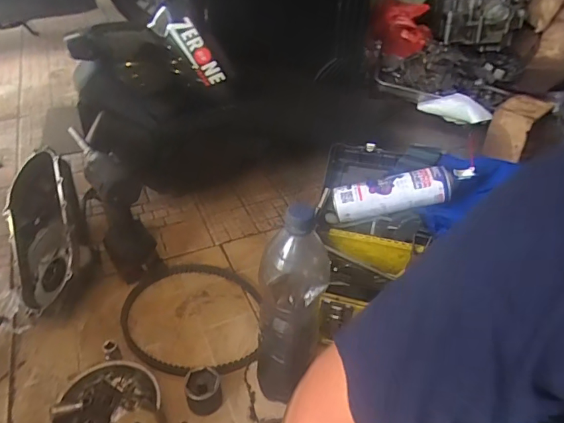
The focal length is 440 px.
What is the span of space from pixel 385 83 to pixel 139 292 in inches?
38.22

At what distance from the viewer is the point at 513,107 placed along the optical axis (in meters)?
1.124

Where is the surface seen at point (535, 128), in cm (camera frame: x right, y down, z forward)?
(62.6, -20.4, 111.2)

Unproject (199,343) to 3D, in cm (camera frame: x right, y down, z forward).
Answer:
(-14.2, 22.6, 74.6)

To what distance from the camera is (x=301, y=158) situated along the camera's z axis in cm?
104.7

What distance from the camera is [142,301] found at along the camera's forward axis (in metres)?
0.801

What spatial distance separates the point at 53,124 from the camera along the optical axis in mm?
1322

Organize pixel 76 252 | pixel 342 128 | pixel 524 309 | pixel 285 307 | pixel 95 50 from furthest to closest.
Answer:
pixel 342 128, pixel 95 50, pixel 76 252, pixel 285 307, pixel 524 309

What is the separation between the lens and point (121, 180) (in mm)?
721

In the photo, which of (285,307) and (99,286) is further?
(99,286)

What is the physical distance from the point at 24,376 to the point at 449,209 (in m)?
0.746

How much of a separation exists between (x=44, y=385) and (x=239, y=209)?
1.741 feet

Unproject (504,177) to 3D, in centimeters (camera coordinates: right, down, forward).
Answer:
(38.0, -5.8, 76.7)

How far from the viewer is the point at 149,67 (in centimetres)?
90.9

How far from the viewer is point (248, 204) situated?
1.047 metres

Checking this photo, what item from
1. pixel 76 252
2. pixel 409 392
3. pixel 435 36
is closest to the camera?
pixel 409 392

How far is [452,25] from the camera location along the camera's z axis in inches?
59.73

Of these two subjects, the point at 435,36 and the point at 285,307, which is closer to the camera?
the point at 285,307

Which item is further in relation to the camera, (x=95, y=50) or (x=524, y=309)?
(x=95, y=50)

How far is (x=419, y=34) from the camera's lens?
144.0cm

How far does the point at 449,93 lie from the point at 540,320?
4.176 ft

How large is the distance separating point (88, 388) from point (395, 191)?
584mm

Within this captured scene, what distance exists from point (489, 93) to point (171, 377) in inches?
48.66
